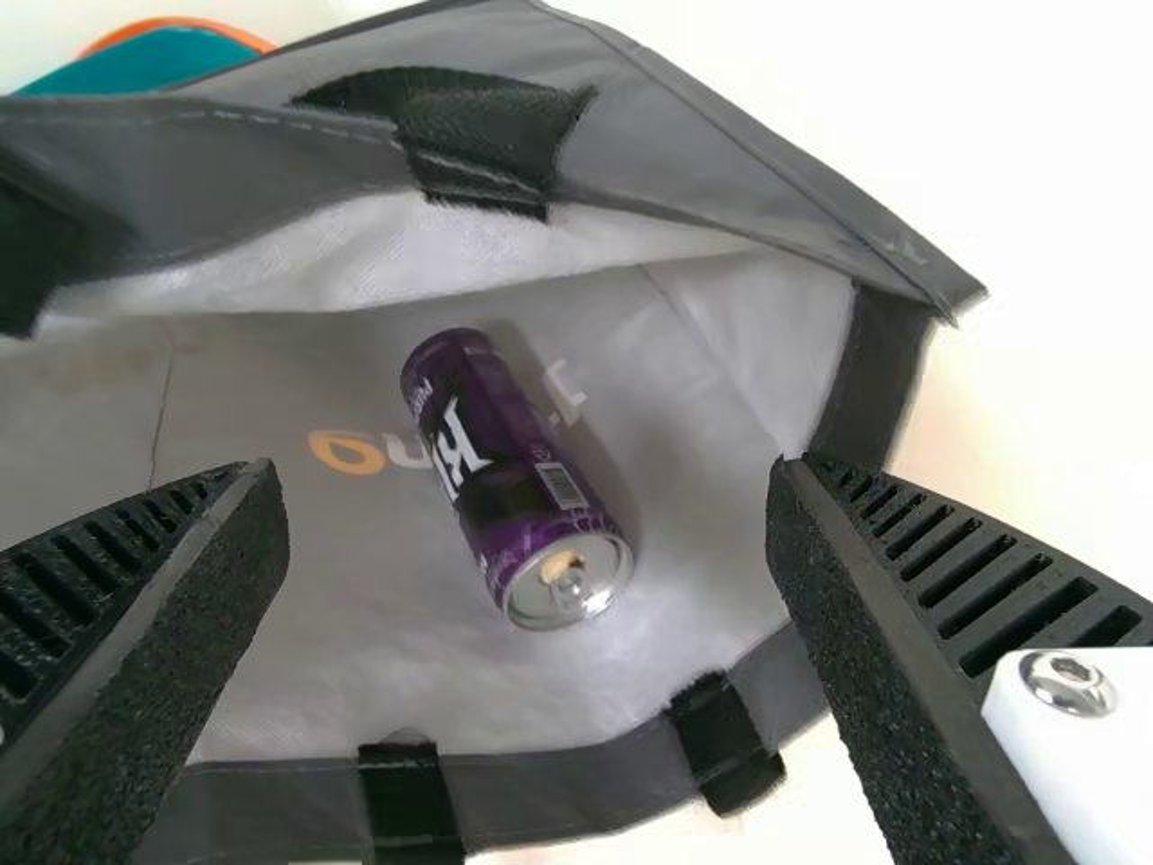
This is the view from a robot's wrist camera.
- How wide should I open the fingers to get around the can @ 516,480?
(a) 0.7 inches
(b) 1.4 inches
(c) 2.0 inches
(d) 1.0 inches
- c
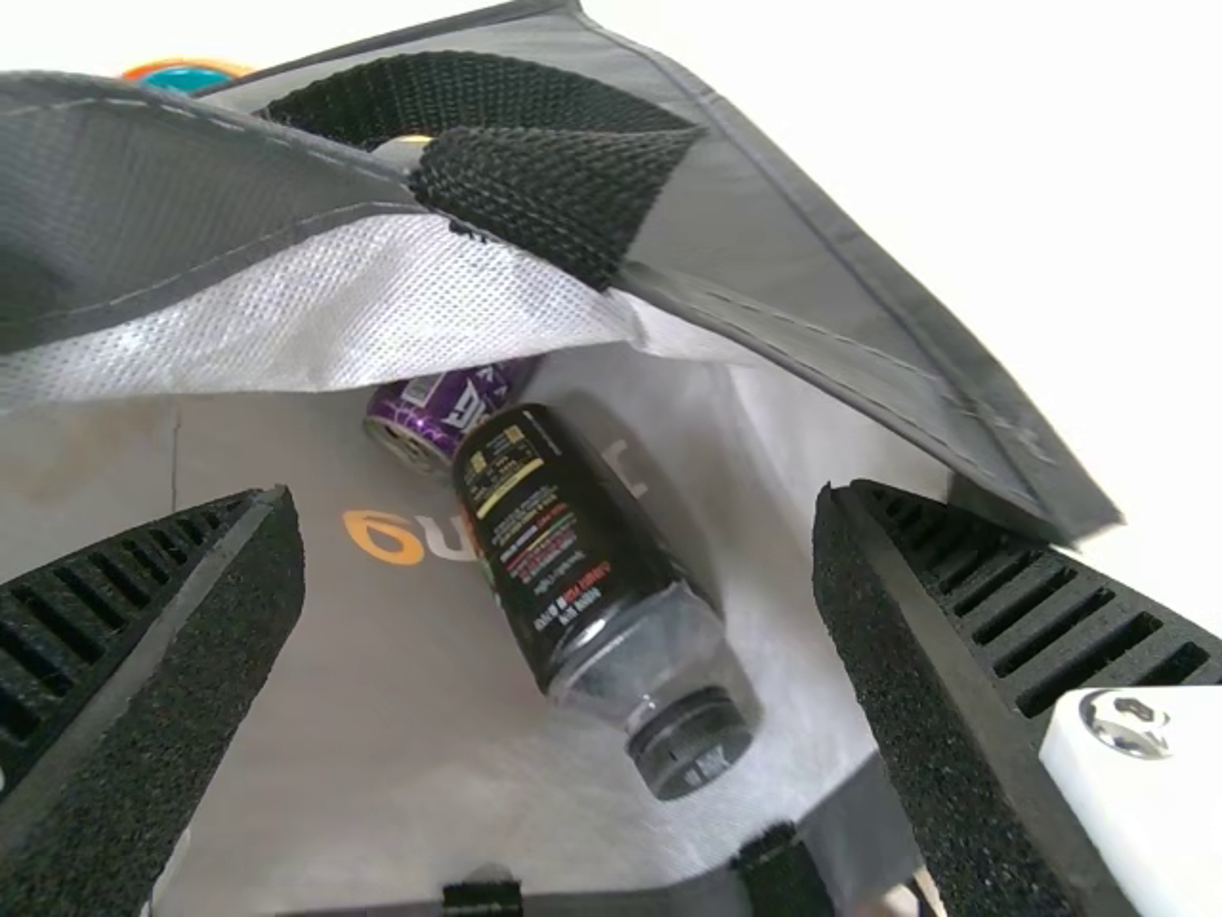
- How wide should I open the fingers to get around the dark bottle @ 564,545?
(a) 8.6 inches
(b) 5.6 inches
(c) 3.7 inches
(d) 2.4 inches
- d
